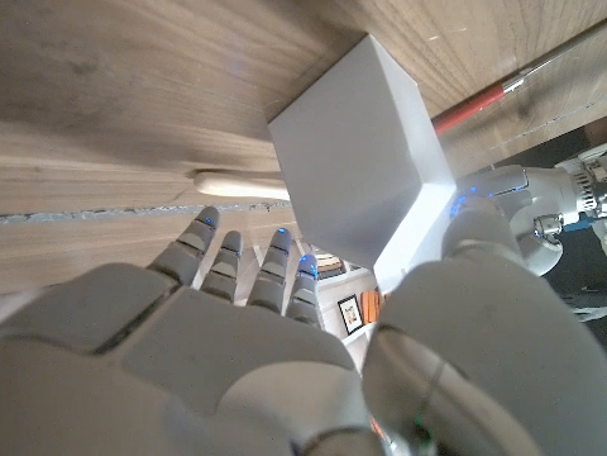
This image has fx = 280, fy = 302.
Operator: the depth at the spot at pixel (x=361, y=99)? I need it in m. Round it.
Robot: 0.14
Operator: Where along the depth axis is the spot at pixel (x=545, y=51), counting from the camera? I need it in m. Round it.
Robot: 0.22
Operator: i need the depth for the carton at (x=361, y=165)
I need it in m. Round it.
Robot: 0.14
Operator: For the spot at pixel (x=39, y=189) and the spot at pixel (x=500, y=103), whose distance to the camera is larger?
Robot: spot at pixel (x=500, y=103)
